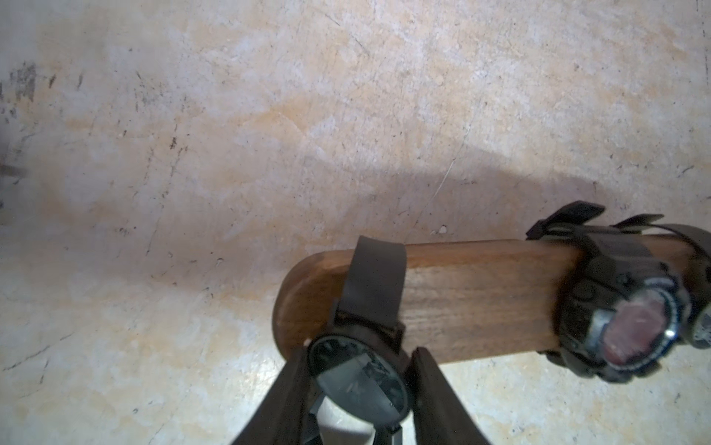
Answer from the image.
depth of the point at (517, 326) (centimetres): 11
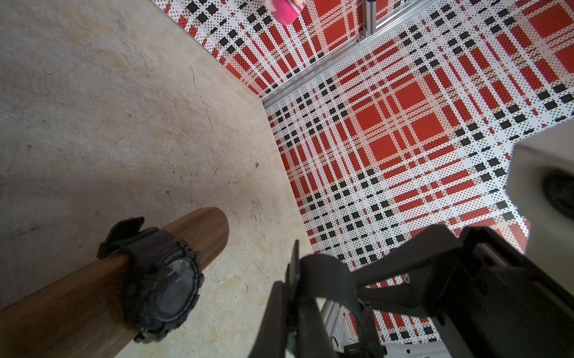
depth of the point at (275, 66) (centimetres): 73
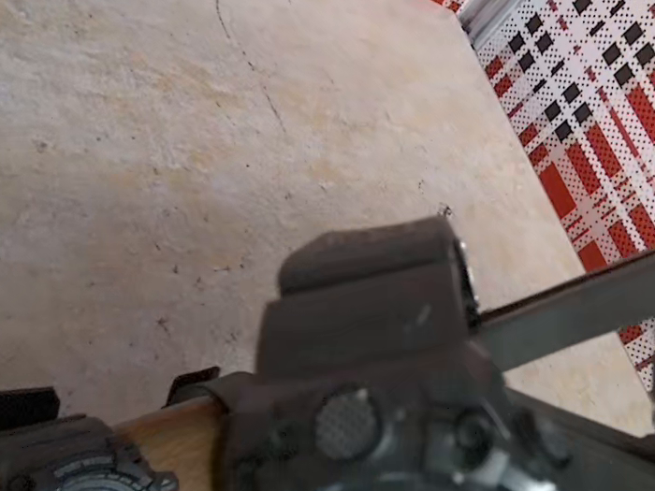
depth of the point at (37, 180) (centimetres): 38
